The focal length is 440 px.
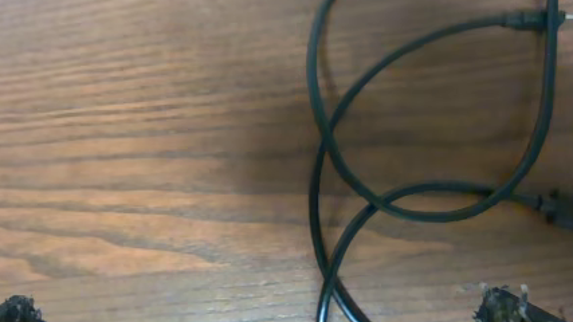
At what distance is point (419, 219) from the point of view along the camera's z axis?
18.0 centimetres

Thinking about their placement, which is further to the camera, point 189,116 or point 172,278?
point 189,116

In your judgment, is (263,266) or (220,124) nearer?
(263,266)

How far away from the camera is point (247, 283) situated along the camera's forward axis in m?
0.203

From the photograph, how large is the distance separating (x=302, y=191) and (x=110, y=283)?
0.107m

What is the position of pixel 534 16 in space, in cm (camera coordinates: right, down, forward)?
(11.7, -6.8, 21.8)

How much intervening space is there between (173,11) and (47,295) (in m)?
0.169

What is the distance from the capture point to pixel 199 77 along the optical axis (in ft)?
0.766

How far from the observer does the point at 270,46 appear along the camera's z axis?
23.4cm

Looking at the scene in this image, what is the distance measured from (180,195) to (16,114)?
113 mm

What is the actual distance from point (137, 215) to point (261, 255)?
0.067 metres

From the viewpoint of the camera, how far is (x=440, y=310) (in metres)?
0.193

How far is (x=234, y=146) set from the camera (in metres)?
0.221

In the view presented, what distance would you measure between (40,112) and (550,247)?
26.6 cm

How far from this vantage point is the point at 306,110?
222mm

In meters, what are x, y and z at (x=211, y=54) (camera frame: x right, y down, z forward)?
(-0.041, -0.058, 0.236)

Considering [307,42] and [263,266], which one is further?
[307,42]

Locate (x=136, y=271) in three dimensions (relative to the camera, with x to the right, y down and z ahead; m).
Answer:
(-0.075, 0.055, 0.210)

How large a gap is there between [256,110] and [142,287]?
10.6cm

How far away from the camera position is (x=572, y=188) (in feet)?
0.660

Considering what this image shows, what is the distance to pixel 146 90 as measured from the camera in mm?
235
